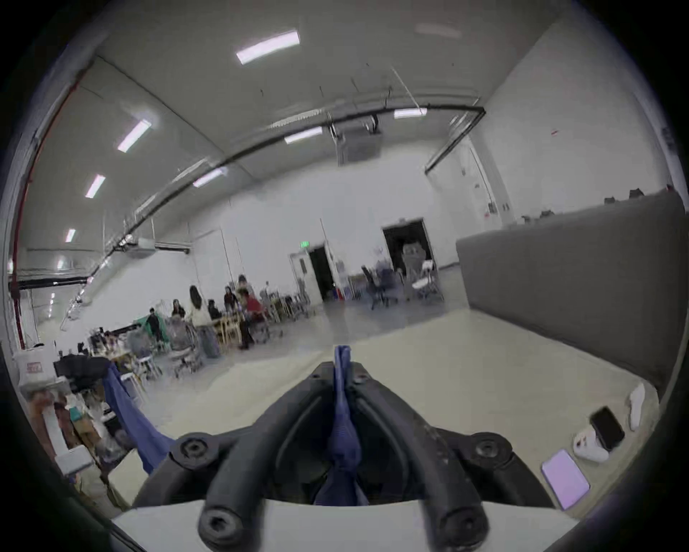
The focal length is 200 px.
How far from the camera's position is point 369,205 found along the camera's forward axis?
7.06 m

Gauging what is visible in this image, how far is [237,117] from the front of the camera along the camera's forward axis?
3530 millimetres

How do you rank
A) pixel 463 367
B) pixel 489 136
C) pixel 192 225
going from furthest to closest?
pixel 192 225
pixel 489 136
pixel 463 367

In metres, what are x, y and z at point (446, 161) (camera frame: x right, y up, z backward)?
(4.100, 4.610, -6.725)

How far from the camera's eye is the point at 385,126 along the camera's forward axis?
5.58 meters

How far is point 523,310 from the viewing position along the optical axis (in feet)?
2.49

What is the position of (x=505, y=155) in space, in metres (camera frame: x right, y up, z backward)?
(5.505, 4.144, -4.685)

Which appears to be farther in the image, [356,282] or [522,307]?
[356,282]

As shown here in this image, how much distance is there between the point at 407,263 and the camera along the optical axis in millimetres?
3998

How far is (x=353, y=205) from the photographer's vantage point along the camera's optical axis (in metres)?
7.09

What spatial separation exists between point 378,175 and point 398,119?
7.456 feet

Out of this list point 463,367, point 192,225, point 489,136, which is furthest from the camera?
point 192,225

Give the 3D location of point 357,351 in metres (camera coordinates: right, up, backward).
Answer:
(0.085, -0.492, -1.273)

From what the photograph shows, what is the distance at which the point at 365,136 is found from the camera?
3.34 metres

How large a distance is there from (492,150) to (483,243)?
762.2cm

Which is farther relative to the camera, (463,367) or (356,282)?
(356,282)

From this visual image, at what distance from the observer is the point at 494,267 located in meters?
0.96

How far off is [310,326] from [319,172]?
568.3 centimetres

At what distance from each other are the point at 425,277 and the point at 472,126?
414.1 cm

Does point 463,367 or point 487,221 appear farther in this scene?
point 487,221

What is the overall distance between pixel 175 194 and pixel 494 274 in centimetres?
548.2

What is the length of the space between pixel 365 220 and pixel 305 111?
13.657ft

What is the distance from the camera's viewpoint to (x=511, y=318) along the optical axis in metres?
0.87
